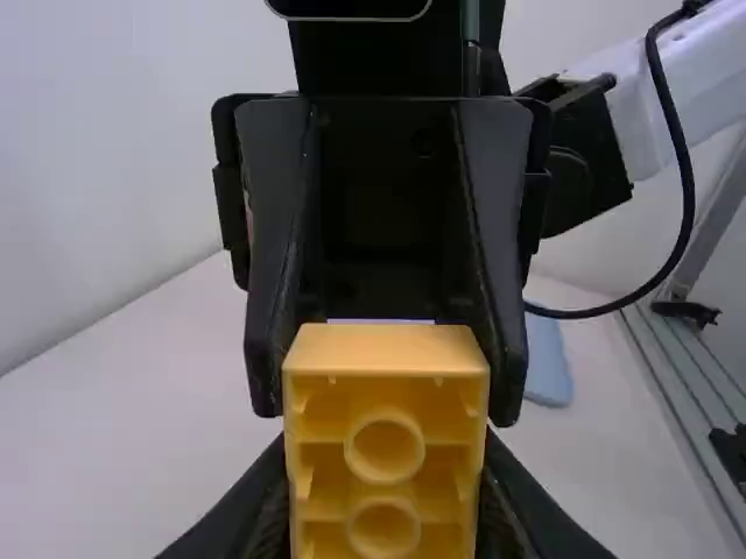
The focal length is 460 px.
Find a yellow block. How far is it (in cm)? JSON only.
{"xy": [387, 398], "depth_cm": 7.1}
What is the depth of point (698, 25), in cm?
20.8
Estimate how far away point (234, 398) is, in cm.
44.7
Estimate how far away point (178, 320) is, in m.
0.54
